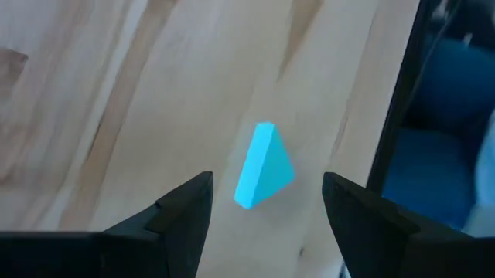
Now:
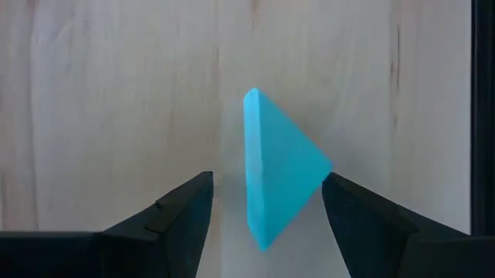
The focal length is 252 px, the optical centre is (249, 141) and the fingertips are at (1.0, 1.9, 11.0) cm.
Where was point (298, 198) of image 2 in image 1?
[276, 190]
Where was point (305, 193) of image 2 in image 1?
[278, 187]
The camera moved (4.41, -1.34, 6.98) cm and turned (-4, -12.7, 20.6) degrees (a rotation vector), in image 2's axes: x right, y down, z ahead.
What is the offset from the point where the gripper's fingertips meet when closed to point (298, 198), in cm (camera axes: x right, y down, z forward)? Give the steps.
In image 1: (276, 190)
Lens distortion: small
Corrected for the turn = (276, 190) rotated by (4, 12.7, -20.6) degrees = (347, 151)
Shift in x = 347 - 298 = 49 px
Pixels from centre = 347 - 249 = 98 px
Depth = (focal length * move right - pixels from centre * move ahead) / shift = (252 * 4.41 - 98 * 6.98) / 49 = (1111.32 - 684.04) / 49 = 427.28 / 49 = 8.7 cm
Right of the camera = (x - centre x) * depth / focal length = (298 - 249) * 8.7 / 252 = 1.7 cm
Down from the camera = (y - centre y) * depth / focal length = (198 - 141) * 8.7 / 252 = 2.0 cm
From the fingertips = (right, down, depth) - fingertips = (1.7, 2.0, 8.7) - (1.0, 1.9, 11.0) = (0.7, 0.1, -2.3) cm
Would closing now pinch that exact spot? yes
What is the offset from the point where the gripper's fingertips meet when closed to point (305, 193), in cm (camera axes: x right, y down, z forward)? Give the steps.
In image 1: (278, 187)
Lens distortion: small
Corrected for the turn = (278, 187) rotated by (4, 12.7, -20.6) degrees = (348, 147)
Shift in y = 147 - 193 = -46 px
Pixels from centre = 147 - 141 = 6 px
Depth = (focal length * move down - pixels from centre * move ahead) / shift = (252 * (-1.34) - 6 * 6.98) / (-46) = (-337.68 - 41.88) / (-46) = -379.56 / (-46) = 8.3 cm
Right of the camera = (x - centre x) * depth / focal length = (305 - 249) * 8.3 / 252 = 1.8 cm
Down from the camera = (y - centre y) * depth / focal length = (193 - 141) * 8.3 / 252 = 1.7 cm
From the fingertips = (right, down, depth) - fingertips = (1.8, 1.7, 8.3) - (1.0, 1.9, 11.0) = (0.8, -0.2, -2.7) cm
Would closing now pinch that exact spot? maybe
